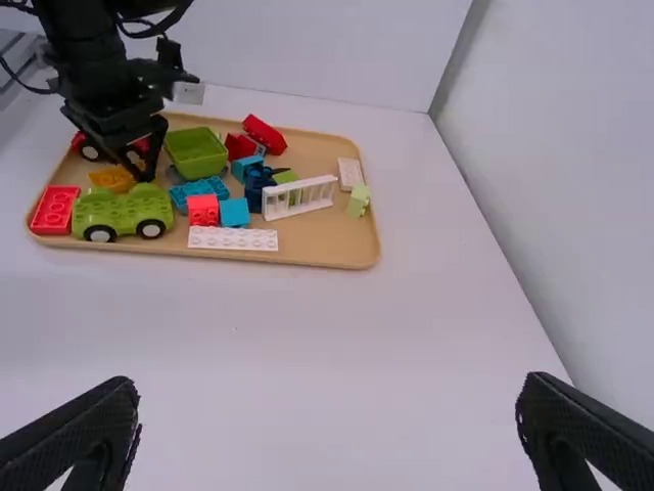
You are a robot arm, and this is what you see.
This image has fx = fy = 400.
How much distance separates the camera from the spot at pixel (26, 358)? Use millimeters.
Answer:
321 mm
I need to know: is the spot at pixel (502, 107) nearer the camera than the spot at pixel (404, 395) is? Return a boolean.
Answer:
false
I need to know which of the spot at pixel (208, 151) and the spot at pixel (534, 436) is farther from the camera.
Answer:
the spot at pixel (208, 151)
Can you tell how far the spot at pixel (301, 84) is from the camera? Use millimeters.
Answer:
713 mm
What depth would a depth sensor at the camera report for the spot at pixel (619, 69)? Use millimeters.
Answer:
420 mm
